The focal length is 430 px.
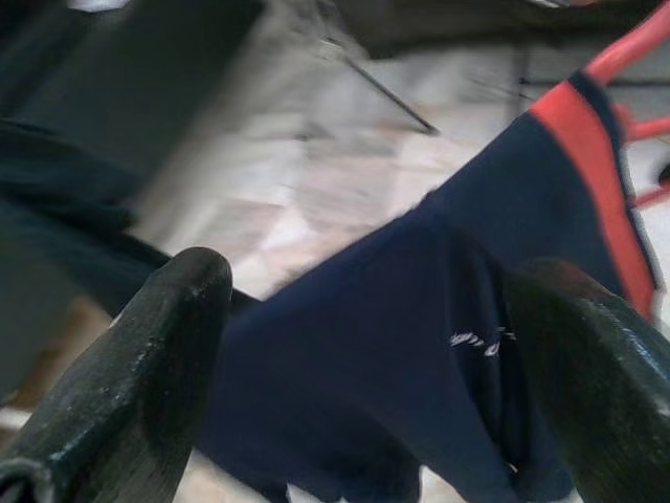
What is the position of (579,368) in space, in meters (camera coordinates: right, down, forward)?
(0.040, 0.019, 0.071)

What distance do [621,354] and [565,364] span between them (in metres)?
0.012

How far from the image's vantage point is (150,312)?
0.067 meters

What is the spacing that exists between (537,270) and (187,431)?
74 millimetres

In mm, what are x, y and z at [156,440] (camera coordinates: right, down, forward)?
(-28, 29, 64)

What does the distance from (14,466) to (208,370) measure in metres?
0.037

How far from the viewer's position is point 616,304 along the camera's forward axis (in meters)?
0.073

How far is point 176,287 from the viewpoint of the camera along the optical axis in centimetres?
7.4

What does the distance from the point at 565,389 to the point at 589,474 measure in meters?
0.013

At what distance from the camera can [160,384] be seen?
0.208 feet

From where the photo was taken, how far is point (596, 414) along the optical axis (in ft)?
0.214

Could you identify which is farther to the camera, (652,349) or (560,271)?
(560,271)

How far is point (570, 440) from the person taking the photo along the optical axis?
0.237 ft

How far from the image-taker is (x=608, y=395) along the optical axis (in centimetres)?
6.4

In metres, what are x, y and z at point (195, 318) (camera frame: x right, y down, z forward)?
(-0.026, 0.012, 0.076)

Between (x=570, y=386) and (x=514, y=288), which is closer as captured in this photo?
(x=570, y=386)

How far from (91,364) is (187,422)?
22mm

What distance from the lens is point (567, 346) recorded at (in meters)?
0.074

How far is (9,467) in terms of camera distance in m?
0.051

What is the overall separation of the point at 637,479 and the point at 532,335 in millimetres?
31

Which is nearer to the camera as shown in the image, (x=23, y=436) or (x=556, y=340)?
(x=23, y=436)
